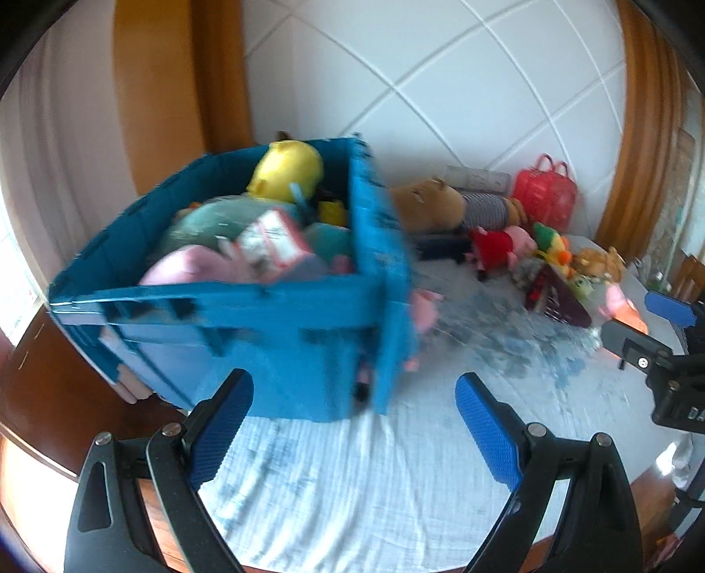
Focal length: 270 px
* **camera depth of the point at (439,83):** 23.6 inches
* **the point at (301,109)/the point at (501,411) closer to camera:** the point at (501,411)
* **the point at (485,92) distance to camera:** 23.7 inches
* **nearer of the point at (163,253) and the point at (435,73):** the point at (163,253)
